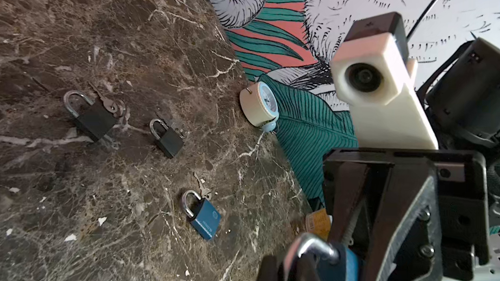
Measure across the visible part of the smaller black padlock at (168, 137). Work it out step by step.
True span ~ 5.1 cm
Edges: (151, 120), (180, 149)
Span in pixels = sqrt((180 - 151)**2 + (149 - 120)**2) = 41 px
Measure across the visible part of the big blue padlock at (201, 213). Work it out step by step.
True span ~ 6.4 cm
Edges: (184, 192), (216, 232)
Span in pixels = sqrt((216 - 184)**2 + (232 - 192)**2) = 51 px
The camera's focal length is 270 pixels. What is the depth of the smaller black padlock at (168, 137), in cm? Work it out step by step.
Depth = focal length * true span / span in pixels = 270 * 5.1 / 41 = 33.6 cm
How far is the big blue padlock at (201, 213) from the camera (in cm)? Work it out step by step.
Depth = focal length * true span / span in pixels = 270 * 6.4 / 51 = 33.9 cm
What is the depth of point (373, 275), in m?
0.120
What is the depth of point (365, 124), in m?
0.181
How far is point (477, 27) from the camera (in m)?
0.600
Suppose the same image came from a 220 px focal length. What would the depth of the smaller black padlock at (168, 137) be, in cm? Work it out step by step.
Depth = focal length * true span / span in pixels = 220 * 5.1 / 41 = 27.4 cm
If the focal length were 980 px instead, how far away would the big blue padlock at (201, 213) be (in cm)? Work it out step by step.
Depth = focal length * true span / span in pixels = 980 * 6.4 / 51 = 123.0 cm
